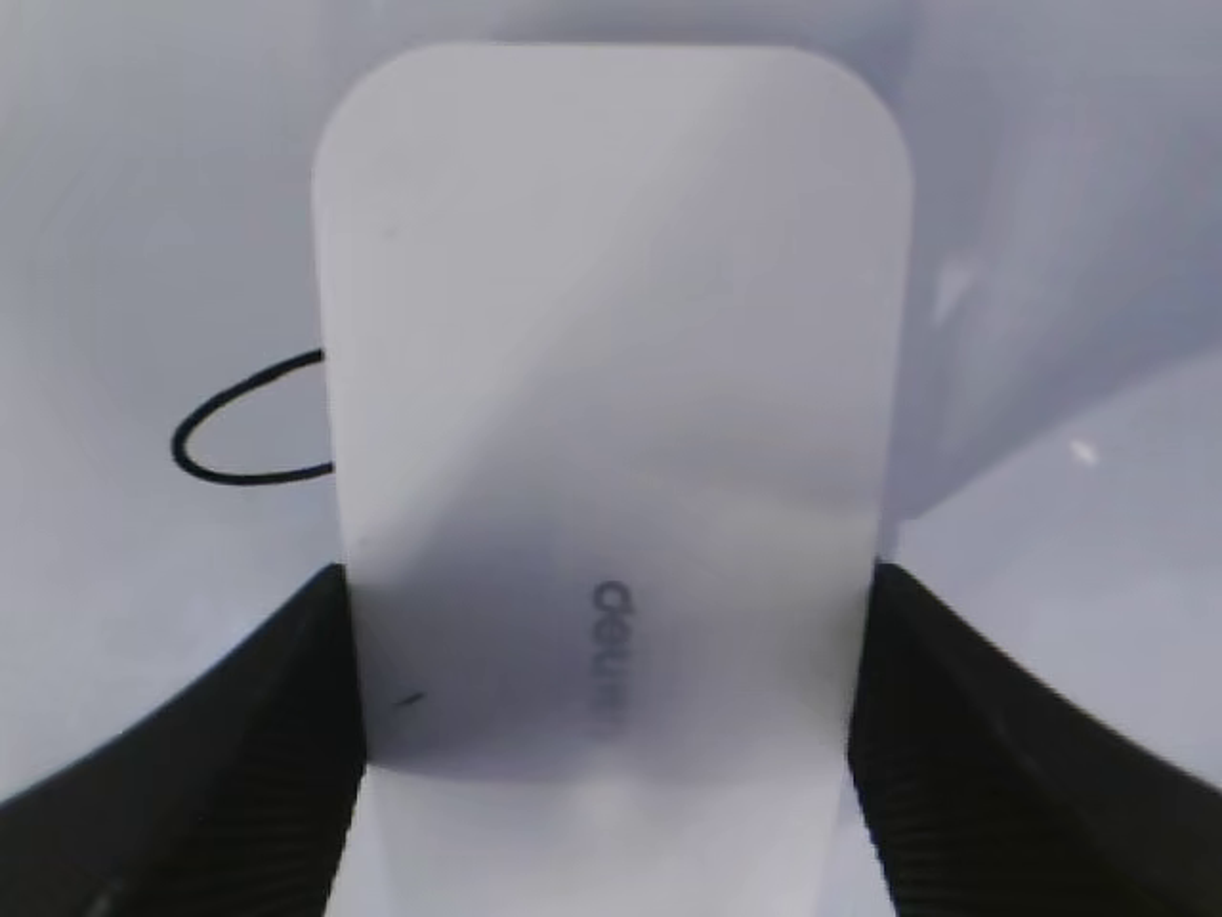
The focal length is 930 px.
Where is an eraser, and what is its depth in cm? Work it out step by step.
Pixel: (613, 384)
Edges: (337, 480), (883, 480)
Apparent size = 883 - 337 = 546 px
Actual size ≈ 6.0 cm
Depth = focal length · actual size / apparent size = 930 · 6.0 / 546 = 10.2 cm
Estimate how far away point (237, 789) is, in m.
0.076
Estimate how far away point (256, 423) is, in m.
0.139
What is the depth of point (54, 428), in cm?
13.9
